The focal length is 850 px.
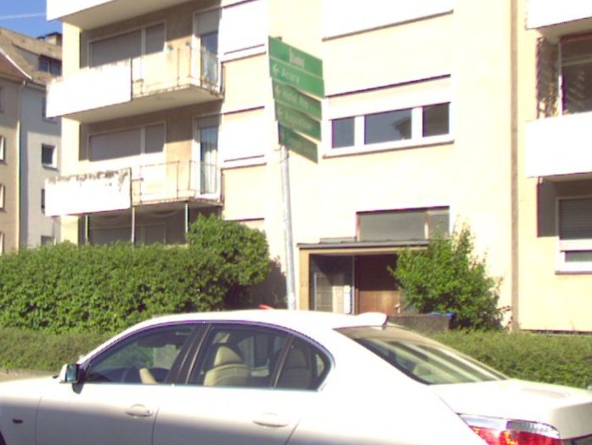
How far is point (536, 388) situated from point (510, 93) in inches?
607

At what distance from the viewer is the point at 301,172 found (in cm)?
2114

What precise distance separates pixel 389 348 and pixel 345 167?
16.2 metres

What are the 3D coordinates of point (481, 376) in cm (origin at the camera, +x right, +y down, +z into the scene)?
(88, 74, 444)

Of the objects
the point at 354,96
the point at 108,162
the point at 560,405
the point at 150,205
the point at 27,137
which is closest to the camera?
the point at 560,405

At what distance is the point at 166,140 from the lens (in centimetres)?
2333

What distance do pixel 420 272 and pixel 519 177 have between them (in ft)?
11.2

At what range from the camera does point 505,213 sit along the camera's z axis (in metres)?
18.7

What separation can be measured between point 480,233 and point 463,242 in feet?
3.82

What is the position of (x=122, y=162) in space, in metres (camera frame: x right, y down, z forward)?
(-4.98, -1.71, 24.22)

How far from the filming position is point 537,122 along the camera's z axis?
1748 centimetres

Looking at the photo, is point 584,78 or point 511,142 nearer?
point 511,142

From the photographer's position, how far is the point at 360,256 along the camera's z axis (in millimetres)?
20359

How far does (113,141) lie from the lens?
24.4 m

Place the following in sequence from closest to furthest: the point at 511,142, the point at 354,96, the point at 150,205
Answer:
the point at 511,142
the point at 354,96
the point at 150,205

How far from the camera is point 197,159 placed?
21.3 metres

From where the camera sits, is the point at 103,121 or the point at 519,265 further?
the point at 103,121

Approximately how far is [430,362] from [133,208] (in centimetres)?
1835

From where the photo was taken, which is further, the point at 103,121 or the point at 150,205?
the point at 103,121

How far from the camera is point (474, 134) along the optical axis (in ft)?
63.0

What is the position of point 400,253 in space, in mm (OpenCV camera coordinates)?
(2225, 679, 19890)

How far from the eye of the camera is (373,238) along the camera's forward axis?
18.8 metres

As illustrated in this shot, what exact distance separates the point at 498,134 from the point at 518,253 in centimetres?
241
